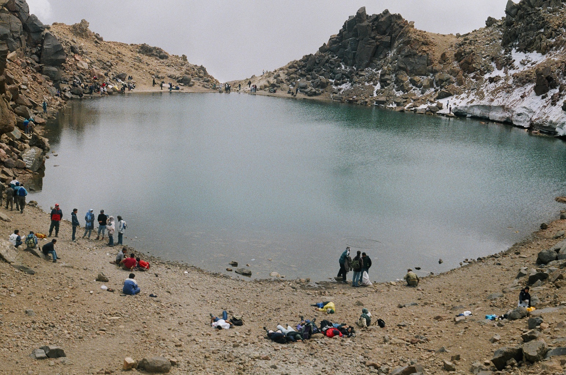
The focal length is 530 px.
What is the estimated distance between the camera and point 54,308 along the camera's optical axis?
790 inches

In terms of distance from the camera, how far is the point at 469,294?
2648 centimetres

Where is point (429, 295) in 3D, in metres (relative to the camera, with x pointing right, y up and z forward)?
(7.50, -5.51, 27.05)

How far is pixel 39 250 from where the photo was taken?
25891 millimetres

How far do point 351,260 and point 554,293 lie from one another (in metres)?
10.5

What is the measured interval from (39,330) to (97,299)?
3.81 meters

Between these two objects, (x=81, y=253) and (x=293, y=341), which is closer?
(x=293, y=341)

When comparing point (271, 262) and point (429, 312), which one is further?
point (271, 262)

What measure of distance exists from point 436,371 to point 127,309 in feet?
39.8

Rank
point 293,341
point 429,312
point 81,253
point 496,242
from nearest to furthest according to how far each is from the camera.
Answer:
1. point 293,341
2. point 429,312
3. point 81,253
4. point 496,242

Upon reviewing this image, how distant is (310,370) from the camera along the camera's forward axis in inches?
706

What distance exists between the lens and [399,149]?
2739 inches

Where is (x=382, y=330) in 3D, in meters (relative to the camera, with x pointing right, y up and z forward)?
(4.12, -5.92, 21.86)

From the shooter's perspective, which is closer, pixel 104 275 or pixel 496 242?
pixel 104 275

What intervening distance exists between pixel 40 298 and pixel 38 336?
3.21 meters

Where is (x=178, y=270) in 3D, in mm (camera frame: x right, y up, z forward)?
(-5672, -4519, 28703)

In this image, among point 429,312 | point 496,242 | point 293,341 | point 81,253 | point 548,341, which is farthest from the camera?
point 496,242

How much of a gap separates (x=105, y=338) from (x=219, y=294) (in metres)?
8.08

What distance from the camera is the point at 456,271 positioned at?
3114cm

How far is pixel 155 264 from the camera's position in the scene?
95.8ft

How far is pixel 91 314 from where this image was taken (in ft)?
66.5

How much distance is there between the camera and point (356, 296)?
26.9 m

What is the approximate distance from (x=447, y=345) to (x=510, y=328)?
2531 mm
